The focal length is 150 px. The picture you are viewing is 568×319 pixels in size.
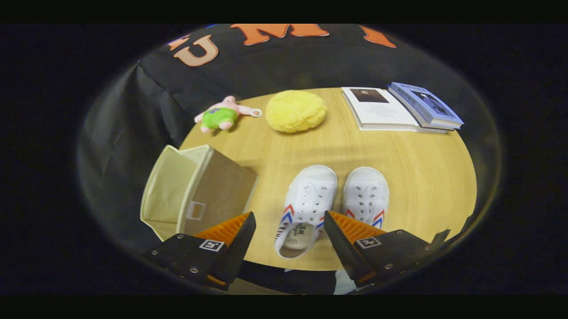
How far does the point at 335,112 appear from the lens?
0.40 metres

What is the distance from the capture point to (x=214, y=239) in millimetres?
84

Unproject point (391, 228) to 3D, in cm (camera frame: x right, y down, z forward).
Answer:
(20.2, 14.3, 20.5)

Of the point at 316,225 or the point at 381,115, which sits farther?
the point at 381,115

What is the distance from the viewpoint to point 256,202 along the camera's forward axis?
31.9 cm

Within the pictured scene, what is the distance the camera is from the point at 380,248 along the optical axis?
2.42 inches

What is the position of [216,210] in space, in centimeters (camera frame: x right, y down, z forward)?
(-12.5, 9.0, 22.0)

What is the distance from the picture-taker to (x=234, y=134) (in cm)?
46.4

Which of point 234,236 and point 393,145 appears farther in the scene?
point 393,145

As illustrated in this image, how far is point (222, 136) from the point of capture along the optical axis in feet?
1.59

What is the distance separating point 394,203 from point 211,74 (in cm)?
94.4

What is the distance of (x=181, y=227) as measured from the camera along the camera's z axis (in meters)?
0.15

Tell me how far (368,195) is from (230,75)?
2.573 ft

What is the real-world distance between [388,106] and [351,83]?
0.873 ft

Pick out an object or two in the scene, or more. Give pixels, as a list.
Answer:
- counter [421, 177]

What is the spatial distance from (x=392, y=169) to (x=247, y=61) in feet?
2.34

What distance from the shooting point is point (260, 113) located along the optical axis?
48.5cm

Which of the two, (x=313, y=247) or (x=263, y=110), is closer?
(x=313, y=247)
